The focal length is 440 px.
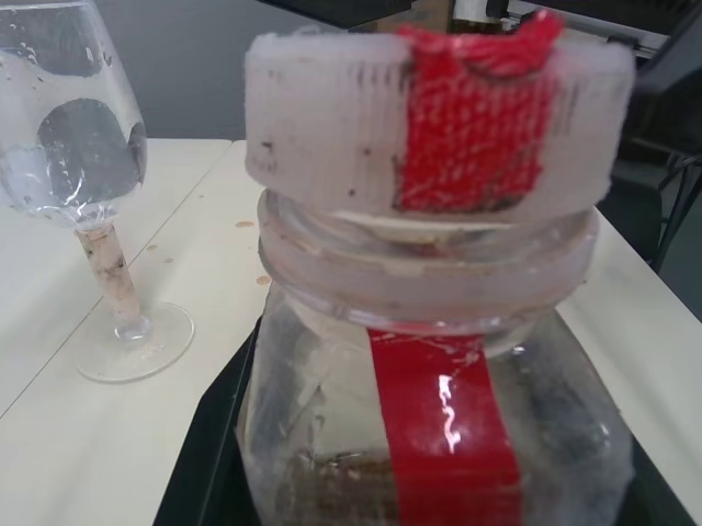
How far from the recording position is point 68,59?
170 mm

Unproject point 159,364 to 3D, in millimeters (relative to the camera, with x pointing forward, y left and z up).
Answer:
(253, 112, -58)

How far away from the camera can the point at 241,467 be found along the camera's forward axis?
63mm

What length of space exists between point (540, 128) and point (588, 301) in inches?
11.25

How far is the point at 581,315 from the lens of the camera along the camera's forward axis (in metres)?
0.286

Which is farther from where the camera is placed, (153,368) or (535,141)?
(153,368)

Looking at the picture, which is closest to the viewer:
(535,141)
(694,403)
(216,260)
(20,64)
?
(535,141)

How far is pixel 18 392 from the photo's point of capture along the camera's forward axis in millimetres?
238

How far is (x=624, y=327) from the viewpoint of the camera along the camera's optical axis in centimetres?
27.6

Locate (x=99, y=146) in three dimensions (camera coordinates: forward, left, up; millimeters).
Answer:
(188, 110, 53)

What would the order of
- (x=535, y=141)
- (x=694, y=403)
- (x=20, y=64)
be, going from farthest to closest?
(x=694, y=403), (x=20, y=64), (x=535, y=141)

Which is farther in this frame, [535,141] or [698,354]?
[698,354]

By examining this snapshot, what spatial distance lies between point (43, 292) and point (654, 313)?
42.8 cm

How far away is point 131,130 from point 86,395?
0.482 feet

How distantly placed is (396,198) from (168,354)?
0.237 m

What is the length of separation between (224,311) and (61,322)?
107mm

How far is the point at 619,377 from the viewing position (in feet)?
0.796

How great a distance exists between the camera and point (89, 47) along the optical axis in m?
0.172

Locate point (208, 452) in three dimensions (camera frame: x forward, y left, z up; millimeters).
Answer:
(62, 20, -27)

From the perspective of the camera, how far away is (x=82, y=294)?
310mm

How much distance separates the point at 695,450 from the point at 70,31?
0.333 m

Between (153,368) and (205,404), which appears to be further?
(153,368)

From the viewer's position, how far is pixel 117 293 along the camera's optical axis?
0.808 ft
